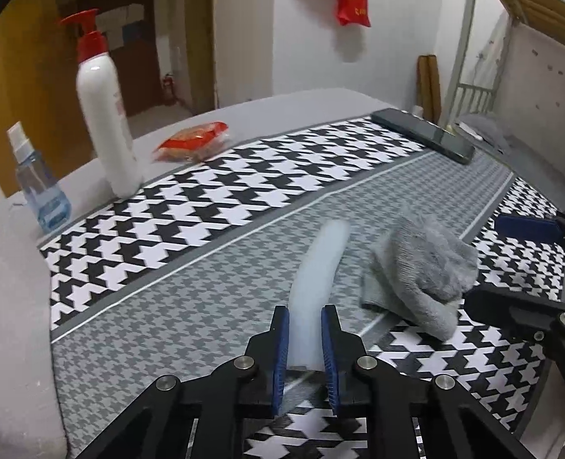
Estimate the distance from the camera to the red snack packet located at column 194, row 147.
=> 25.8 cm.
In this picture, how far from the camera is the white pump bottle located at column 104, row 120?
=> 16.9 cm.
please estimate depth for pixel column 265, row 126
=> 32.9 cm.
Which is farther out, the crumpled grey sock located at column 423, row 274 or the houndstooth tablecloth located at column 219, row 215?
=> The houndstooth tablecloth.
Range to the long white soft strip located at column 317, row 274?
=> 14.4 cm.
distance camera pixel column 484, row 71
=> 127.9 cm.
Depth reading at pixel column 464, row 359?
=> 11.1 cm.
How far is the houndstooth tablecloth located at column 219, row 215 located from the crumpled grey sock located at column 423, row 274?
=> 15.5 cm.
